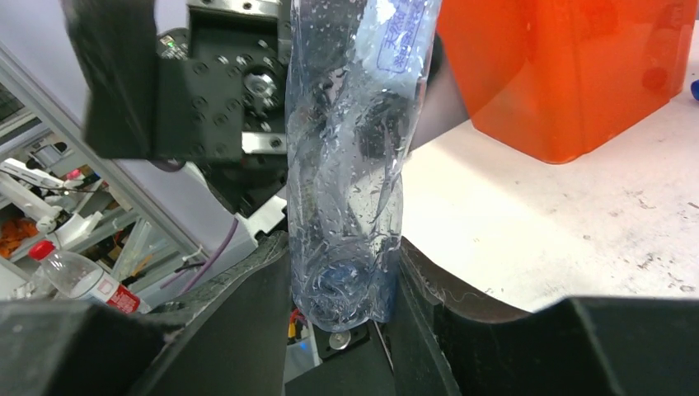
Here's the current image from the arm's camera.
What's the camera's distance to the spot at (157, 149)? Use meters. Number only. 0.152
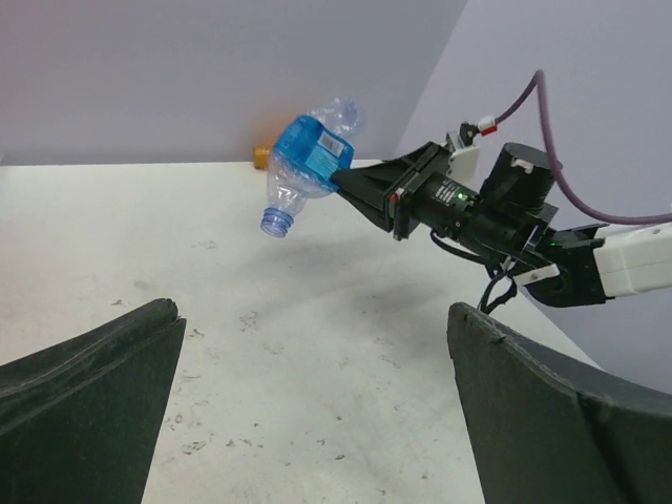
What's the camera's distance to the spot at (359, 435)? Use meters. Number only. 0.490
